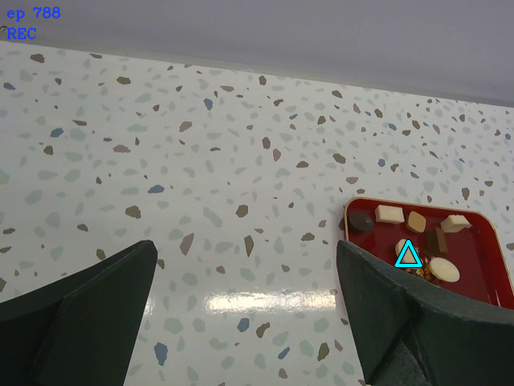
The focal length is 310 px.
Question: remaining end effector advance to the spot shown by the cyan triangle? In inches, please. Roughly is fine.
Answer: Around 5 inches forward.

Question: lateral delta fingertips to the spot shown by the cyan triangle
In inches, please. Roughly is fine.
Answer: 8 inches to the right, roughly.

